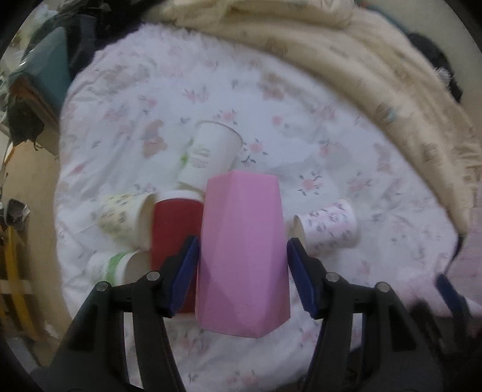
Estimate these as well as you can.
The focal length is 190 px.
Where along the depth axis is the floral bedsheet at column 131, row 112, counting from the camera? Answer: It's roughly 27.4 centimeters from the lens.
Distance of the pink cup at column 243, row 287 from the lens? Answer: It's 9.2 centimeters away.
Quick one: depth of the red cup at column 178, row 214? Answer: I'd estimate 17.8 centimeters.
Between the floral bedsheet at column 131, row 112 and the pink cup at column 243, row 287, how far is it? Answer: I get 34.0 centimeters.
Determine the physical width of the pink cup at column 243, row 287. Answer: 5.2 centimeters wide.
